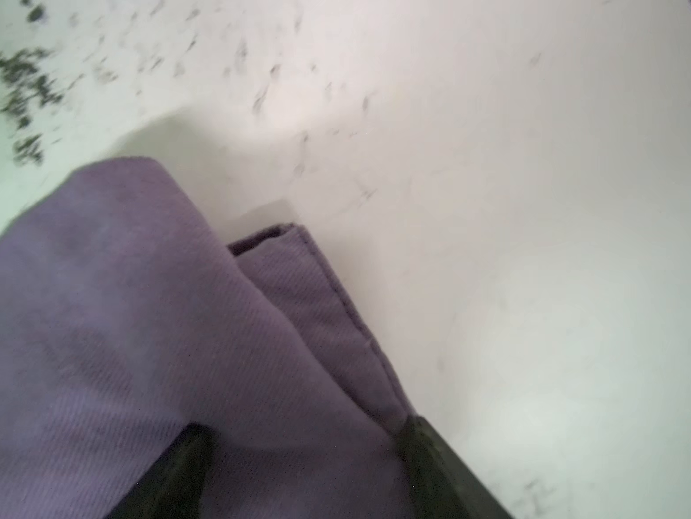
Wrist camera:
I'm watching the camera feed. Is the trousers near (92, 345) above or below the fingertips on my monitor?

Above

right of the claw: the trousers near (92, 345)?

Nope

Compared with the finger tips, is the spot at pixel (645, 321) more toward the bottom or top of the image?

Top

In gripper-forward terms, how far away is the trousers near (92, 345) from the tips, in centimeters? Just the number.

1.3

